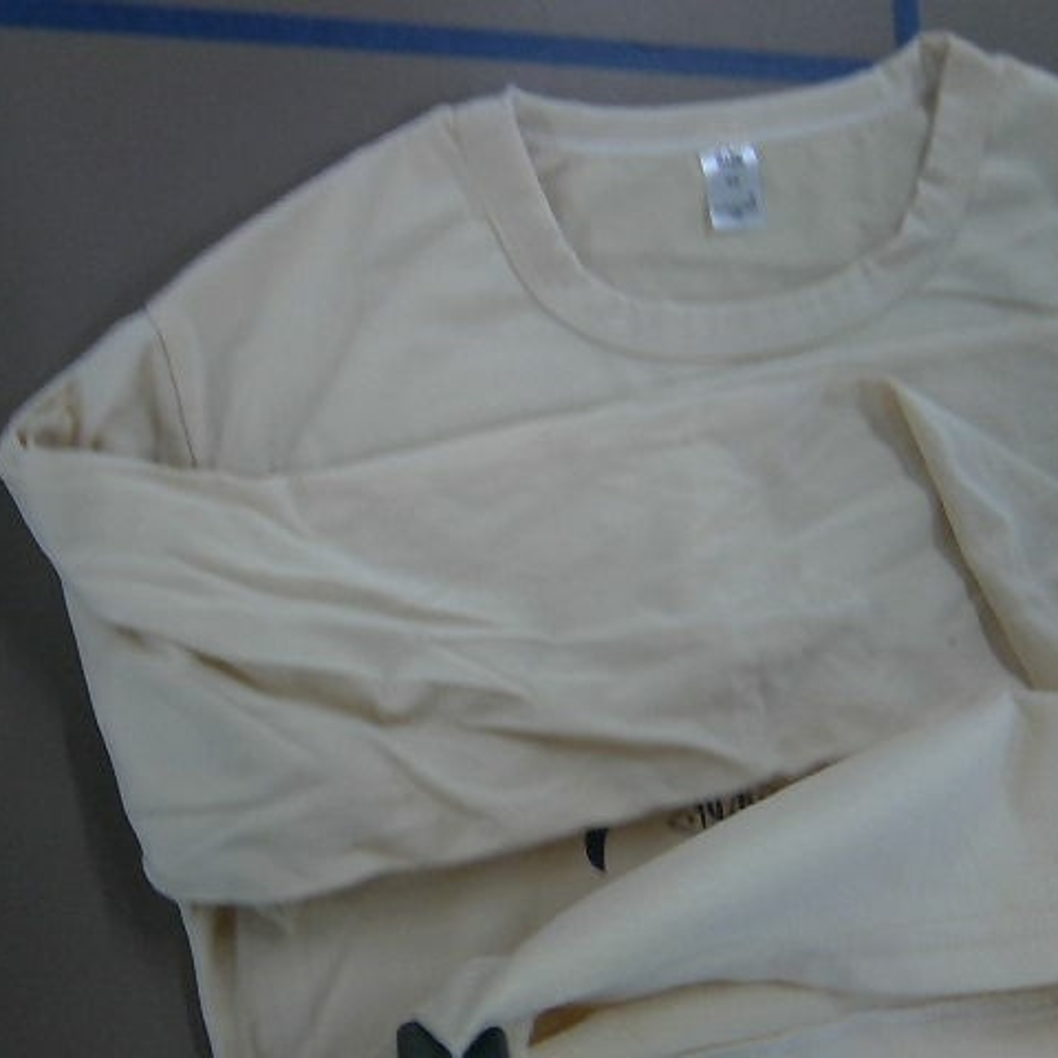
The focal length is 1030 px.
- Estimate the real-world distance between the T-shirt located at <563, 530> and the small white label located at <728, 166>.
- 0.147 meters
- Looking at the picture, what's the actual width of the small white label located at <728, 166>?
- 0.020 meters
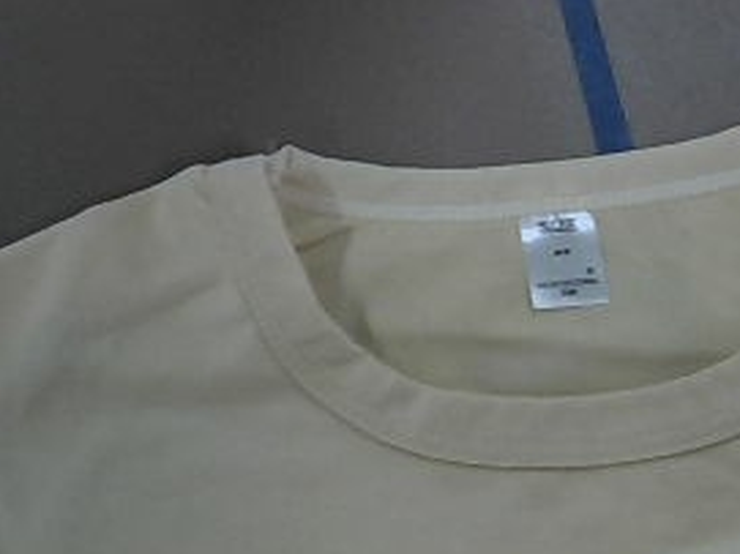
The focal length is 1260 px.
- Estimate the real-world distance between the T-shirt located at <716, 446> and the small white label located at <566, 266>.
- 0.058 meters
